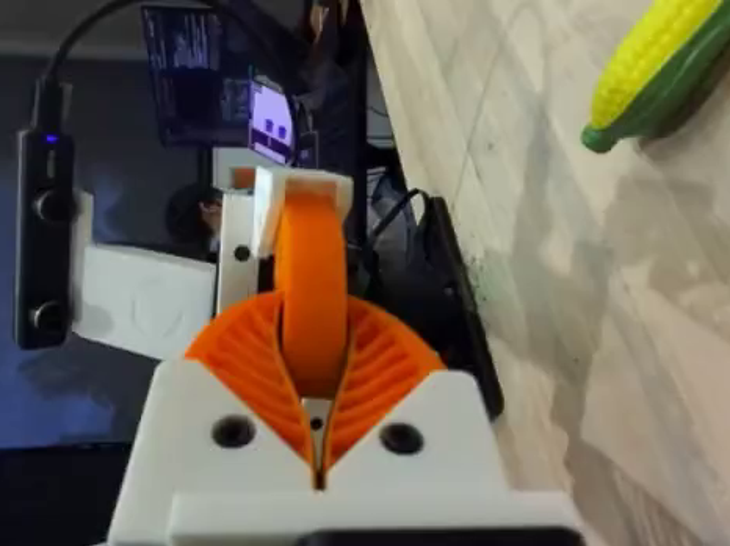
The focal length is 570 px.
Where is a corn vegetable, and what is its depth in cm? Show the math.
Position in the image: (666, 71)
Endpoints: (625, 35), (706, 93)
Size in the image = sqrt((706 - 625)^2 + (93 - 35)^2) = 100 px
Actual size: about 4.1 cm
Distance from the camera = focal length * actual size / size in the image = 570 * 4.1 / 100 = 23.4 cm
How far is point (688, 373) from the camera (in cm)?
23.9
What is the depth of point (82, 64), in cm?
249.0
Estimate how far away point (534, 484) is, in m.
0.36
